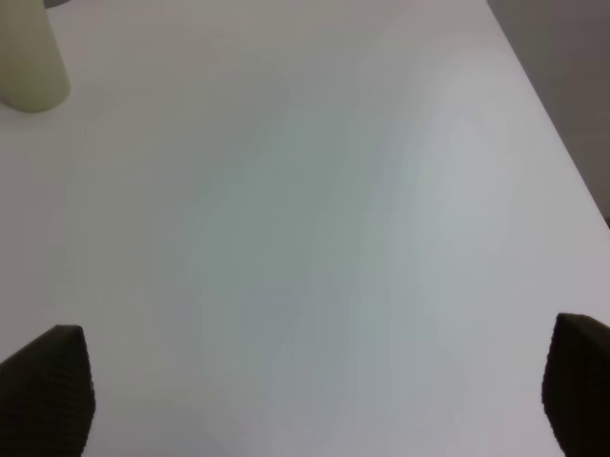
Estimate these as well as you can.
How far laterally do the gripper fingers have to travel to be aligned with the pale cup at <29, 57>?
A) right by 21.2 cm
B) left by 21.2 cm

B)

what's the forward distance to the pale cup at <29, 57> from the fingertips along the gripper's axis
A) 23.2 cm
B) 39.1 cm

B)

